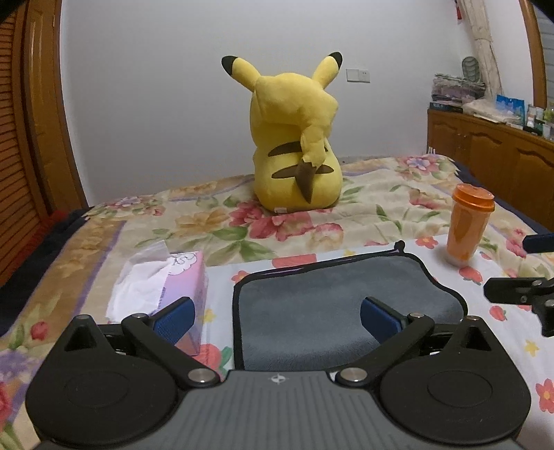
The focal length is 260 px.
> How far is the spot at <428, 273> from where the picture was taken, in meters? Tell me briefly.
I'd estimate 0.37 metres.
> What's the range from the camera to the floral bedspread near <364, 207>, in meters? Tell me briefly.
0.65 metres or so.
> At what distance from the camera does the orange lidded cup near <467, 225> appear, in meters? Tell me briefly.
Looks like 0.35 metres.
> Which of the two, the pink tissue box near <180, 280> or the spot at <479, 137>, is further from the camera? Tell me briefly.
The spot at <479, 137> is the farther one.
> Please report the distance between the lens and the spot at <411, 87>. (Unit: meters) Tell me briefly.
I'd say 1.45 metres.
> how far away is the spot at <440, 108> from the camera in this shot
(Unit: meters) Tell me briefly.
The spot at <440, 108> sits about 1.42 metres away.
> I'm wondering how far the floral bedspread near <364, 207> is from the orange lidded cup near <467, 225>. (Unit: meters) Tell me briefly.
I get 0.32 metres.
